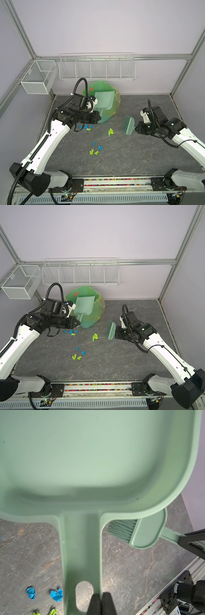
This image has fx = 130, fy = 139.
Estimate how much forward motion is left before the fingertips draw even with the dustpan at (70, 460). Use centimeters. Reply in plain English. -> Along where the gripper points, the separation between its tips and the dustpan at (70, 460) is 5 cm.
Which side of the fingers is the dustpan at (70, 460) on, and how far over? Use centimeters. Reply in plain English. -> The TCP must translate sideways to align with the dustpan at (70, 460), by 2 cm left.
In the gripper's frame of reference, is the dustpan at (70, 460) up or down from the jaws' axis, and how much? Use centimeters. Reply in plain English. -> Seen from the wrist camera, the dustpan at (70, 460) sits off the gripper axis vertically, at 8 cm up.
